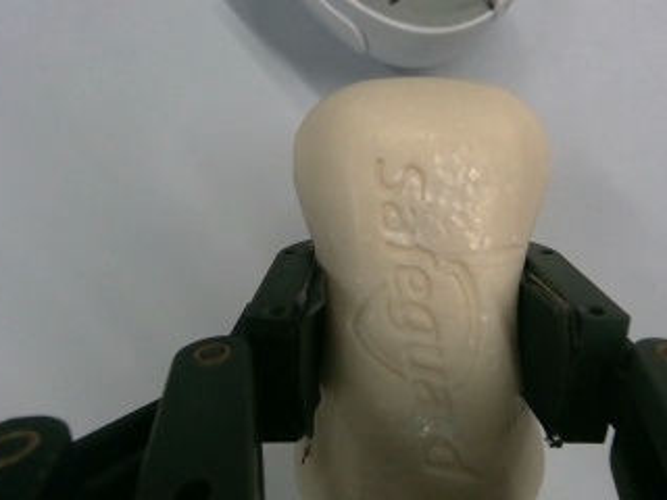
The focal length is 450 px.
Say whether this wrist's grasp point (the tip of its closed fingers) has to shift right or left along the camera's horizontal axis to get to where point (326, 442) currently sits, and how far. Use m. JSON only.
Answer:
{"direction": "left", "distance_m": 0.021}

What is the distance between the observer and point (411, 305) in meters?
0.08

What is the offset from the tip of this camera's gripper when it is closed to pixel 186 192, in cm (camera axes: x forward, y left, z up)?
(8.8, 8.1, 3.1)

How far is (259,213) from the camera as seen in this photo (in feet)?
0.64

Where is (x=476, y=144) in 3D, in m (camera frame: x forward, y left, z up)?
(0.077, -0.025, 0.018)

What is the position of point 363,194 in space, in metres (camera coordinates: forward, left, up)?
(0.079, -0.005, 0.010)

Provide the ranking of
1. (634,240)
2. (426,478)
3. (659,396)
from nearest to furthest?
(659,396), (426,478), (634,240)

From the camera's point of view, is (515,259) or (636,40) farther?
(636,40)

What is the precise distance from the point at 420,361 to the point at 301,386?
2.1 centimetres

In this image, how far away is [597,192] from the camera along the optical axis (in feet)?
0.62

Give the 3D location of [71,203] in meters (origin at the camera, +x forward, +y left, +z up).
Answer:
(0.201, 0.109, 0.020)

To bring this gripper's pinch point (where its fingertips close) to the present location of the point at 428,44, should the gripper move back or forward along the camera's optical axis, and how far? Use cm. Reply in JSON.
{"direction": "forward", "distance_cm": 7.8}

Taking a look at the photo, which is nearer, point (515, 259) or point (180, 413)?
point (180, 413)

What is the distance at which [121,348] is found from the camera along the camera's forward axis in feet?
0.63

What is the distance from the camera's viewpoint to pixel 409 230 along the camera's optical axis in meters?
0.08

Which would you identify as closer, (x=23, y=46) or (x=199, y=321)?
(x=199, y=321)

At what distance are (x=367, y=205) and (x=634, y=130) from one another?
0.18m

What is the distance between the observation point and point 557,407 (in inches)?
2.79

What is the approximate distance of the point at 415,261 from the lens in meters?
0.08

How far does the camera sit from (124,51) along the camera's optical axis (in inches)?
8.23

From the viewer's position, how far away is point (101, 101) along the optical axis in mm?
206

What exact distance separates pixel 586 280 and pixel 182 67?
0.626 feet

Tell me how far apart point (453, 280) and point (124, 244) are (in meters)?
0.16

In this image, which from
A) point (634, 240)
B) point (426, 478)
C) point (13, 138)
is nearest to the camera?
point (426, 478)

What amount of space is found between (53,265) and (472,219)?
0.18m

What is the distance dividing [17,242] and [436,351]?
19.3 centimetres

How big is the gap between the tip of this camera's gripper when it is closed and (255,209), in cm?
10.3
